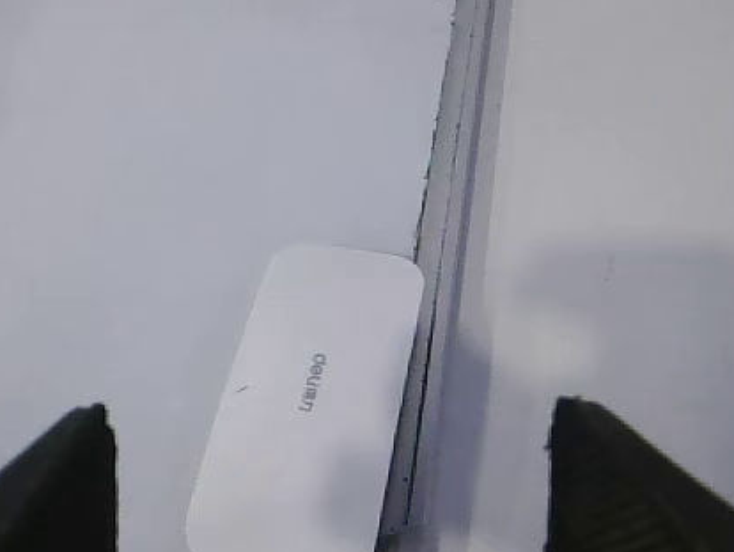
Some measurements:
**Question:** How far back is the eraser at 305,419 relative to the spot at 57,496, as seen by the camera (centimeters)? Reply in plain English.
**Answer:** I'd say 22.9 centimetres.

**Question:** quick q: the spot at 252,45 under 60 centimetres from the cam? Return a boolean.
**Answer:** True

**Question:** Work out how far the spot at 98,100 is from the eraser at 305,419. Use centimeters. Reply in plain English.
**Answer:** I get 23.5 centimetres.

